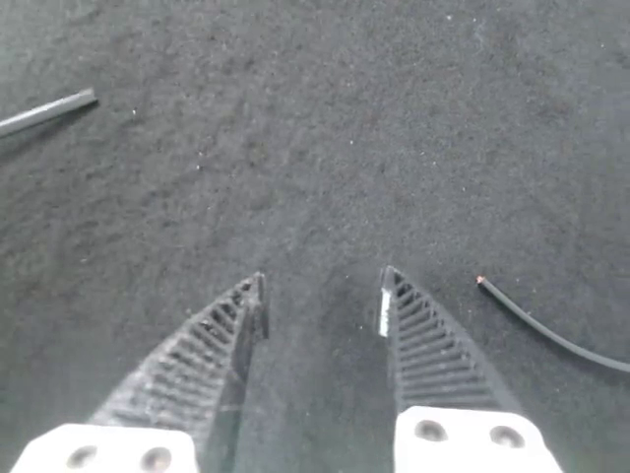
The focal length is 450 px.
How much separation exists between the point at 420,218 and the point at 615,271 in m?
0.071

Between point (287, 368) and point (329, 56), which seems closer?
point (287, 368)

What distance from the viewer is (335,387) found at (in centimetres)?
15.1

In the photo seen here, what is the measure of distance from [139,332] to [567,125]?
17.6cm

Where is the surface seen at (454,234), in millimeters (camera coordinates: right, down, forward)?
(53, 1, 163)

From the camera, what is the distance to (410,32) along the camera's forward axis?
7.13 inches

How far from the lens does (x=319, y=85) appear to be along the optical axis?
0.576 ft

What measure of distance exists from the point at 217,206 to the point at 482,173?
10.0cm

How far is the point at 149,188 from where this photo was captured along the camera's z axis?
0.543 ft

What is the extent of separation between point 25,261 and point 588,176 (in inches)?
8.18

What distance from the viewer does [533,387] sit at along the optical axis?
5.94 inches

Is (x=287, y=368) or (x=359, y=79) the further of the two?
(x=359, y=79)

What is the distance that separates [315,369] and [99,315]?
0.077m

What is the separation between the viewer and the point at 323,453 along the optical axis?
0.480 ft

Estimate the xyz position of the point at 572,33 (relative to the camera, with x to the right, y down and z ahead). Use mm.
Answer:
(106, -80, 181)

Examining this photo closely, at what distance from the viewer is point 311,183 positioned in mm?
167

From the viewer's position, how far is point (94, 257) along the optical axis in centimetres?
16.0

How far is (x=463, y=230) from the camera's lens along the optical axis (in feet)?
0.535

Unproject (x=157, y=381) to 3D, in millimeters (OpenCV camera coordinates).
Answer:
(-30, 30, 89)

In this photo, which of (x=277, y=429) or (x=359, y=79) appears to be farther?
(x=359, y=79)

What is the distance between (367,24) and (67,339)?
0.163 metres
